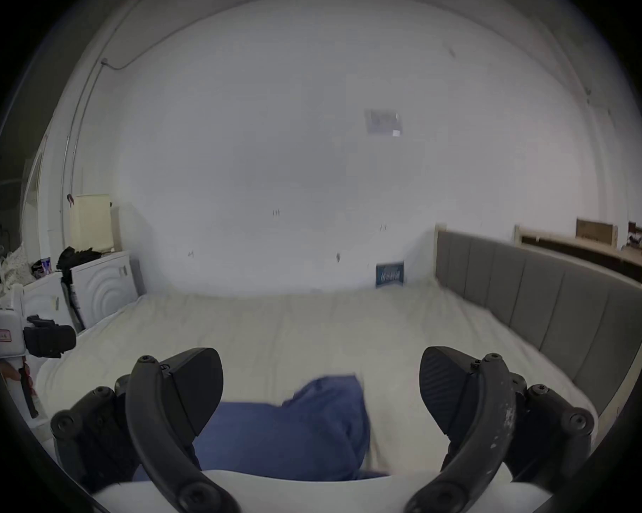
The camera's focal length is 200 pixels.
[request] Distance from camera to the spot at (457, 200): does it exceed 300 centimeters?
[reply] no
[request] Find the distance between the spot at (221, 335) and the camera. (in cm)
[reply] Approximately 68.7 centimeters.
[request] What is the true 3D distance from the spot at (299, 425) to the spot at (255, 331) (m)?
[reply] It's about 0.458 meters.
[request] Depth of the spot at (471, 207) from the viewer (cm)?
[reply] Close to 107.3 centimeters.
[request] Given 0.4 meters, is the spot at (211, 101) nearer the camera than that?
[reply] no
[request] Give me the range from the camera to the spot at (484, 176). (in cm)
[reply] About 101.9 centimeters from the camera.
